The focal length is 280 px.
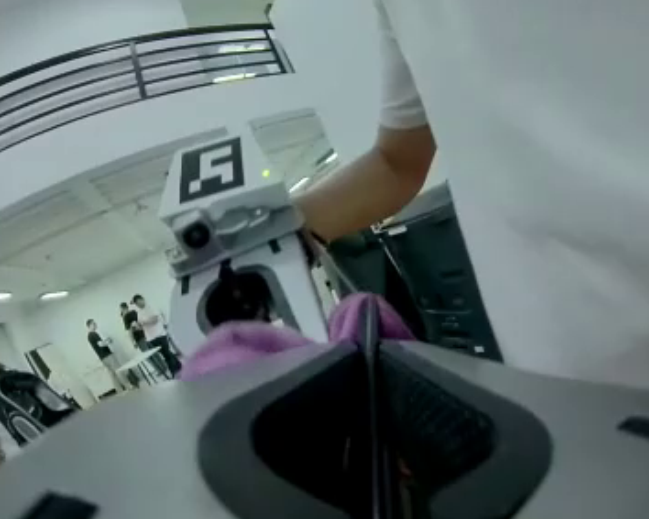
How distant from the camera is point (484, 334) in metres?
1.229

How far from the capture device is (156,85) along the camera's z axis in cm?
217.9

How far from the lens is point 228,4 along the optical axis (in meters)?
3.036

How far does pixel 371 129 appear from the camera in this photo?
216.8 cm

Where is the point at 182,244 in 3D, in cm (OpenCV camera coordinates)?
(-10.7, -0.8, 20.2)

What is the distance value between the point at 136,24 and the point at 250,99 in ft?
5.434

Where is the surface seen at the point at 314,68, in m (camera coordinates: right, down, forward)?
(-0.153, -1.867, 2.337)

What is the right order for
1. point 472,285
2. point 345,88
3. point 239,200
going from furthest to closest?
point 345,88, point 472,285, point 239,200

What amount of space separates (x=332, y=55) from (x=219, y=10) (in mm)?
2625

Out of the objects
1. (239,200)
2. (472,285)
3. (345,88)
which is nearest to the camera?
(239,200)

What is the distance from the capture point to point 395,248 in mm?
1437

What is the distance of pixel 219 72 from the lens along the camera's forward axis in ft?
7.998

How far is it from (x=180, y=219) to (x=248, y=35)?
11.462 ft

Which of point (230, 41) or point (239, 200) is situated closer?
point (239, 200)

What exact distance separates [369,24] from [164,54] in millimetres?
2080

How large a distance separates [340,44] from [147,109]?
1767mm

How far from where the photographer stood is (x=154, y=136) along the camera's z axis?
6.644 ft

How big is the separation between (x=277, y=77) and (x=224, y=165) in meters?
2.939

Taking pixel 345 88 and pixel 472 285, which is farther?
pixel 345 88

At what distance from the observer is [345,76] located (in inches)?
82.36

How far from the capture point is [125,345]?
5.472 m

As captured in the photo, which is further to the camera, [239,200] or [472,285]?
[472,285]

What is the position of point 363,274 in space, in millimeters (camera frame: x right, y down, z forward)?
(216, 85, 1540)
